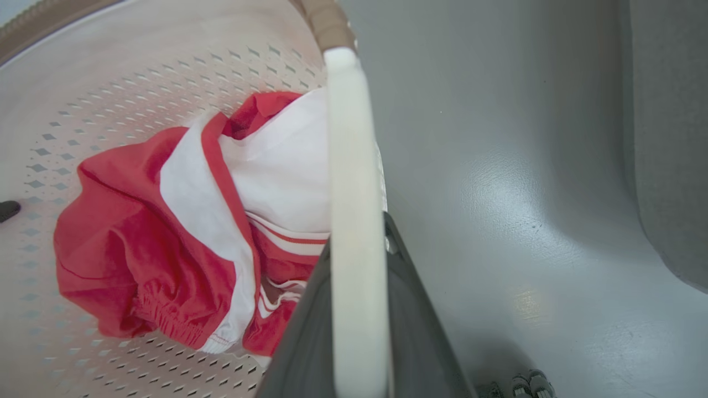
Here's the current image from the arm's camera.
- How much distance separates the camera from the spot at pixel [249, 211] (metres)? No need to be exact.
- 0.19 m or so.
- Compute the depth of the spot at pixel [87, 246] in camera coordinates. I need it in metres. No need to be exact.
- 0.17 m from the camera.
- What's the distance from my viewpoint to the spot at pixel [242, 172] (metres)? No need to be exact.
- The spot at pixel [242, 172] sits about 0.19 m away.
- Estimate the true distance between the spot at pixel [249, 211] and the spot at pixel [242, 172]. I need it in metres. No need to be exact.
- Somewhere around 0.03 m.
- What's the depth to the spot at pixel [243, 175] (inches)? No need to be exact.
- It's 7 in away.
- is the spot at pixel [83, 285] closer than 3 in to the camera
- No.
